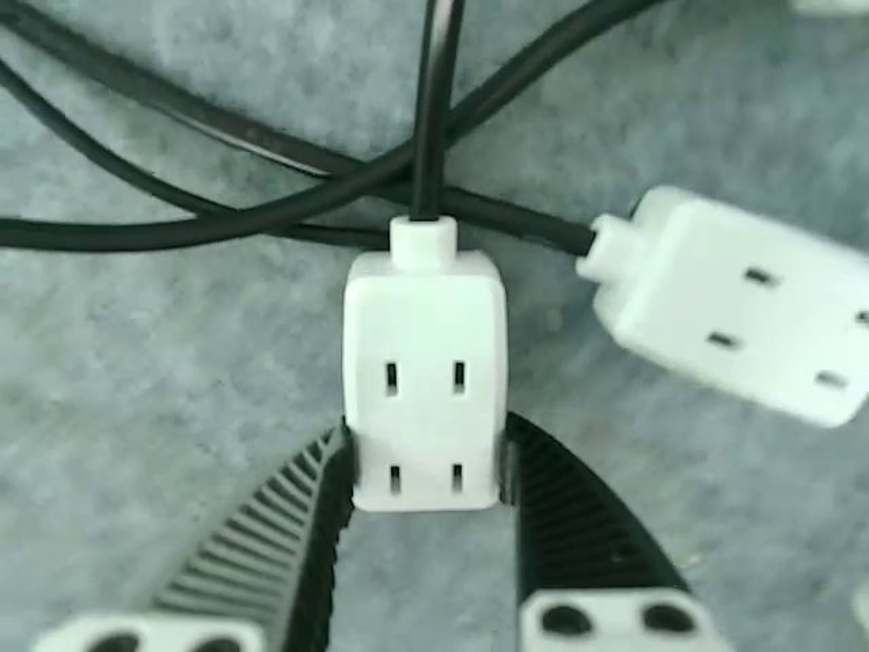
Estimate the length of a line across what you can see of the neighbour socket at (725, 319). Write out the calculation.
Physical size ≈ 2.8 cm
Edges: (702, 383), (763, 216)
Apparent size = √((763 - 702)² + (383 - 216)²) = 178 px
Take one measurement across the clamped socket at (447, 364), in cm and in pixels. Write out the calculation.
Physical size ≈ 2.6 cm
Edges: (342, 364), (507, 364)
Apparent size = 507 - 342 = 165 px
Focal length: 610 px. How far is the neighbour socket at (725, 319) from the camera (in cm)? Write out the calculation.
Distance = focal length · physical size / apparent size = 610 · 2.8 / 178 = 9.6 cm
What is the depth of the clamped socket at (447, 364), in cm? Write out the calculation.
Distance = focal length · physical size / apparent size = 610 · 2.6 / 165 = 9.6 cm
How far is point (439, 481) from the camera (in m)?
0.102
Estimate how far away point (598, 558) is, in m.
0.082
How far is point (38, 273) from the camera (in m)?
0.112
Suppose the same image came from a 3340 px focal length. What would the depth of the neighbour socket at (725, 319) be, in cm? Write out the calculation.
Distance = focal length · physical size / apparent size = 3340 · 2.8 / 178 = 52.5 cm
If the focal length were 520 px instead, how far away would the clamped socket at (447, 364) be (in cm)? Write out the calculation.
Distance = focal length · physical size / apparent size = 520 · 2.6 / 165 = 8.2 cm
